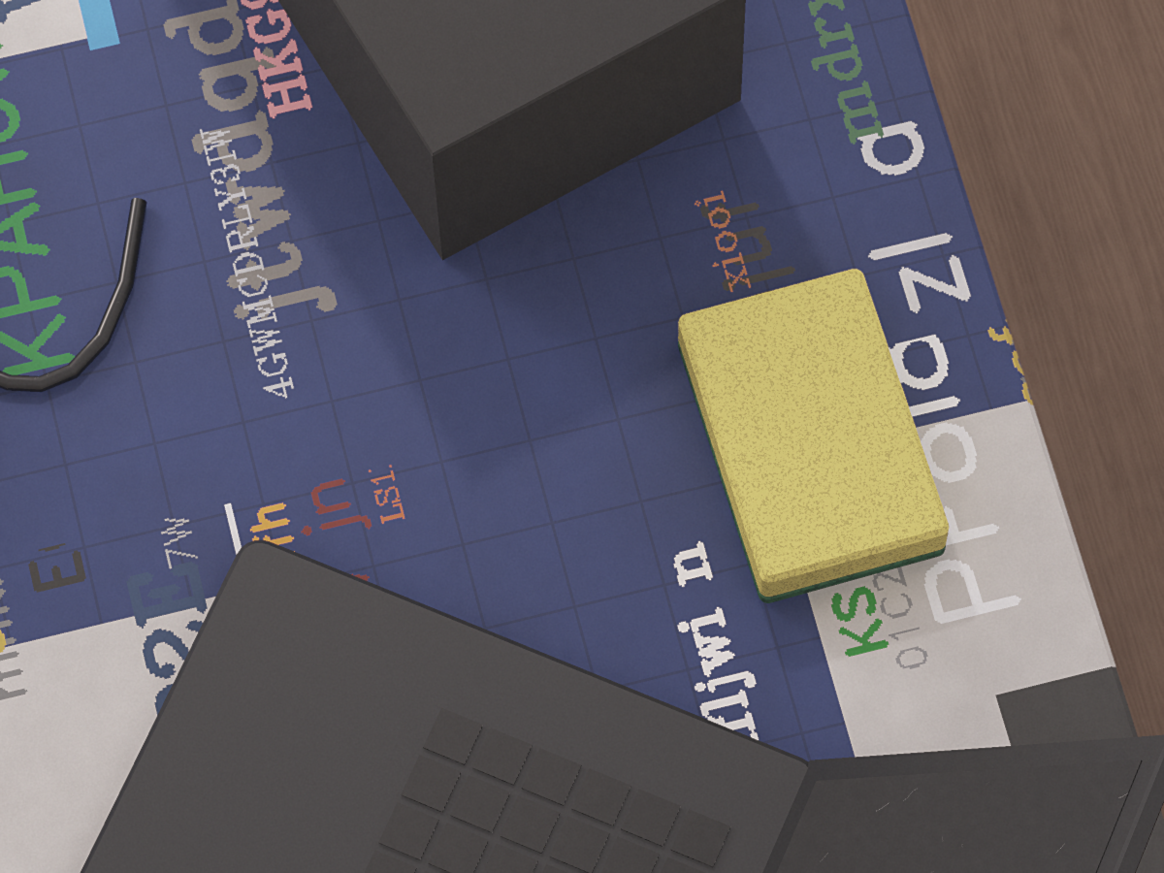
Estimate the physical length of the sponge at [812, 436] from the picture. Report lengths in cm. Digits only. 11
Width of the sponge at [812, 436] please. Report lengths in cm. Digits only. 7
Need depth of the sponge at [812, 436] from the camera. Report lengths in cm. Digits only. 162
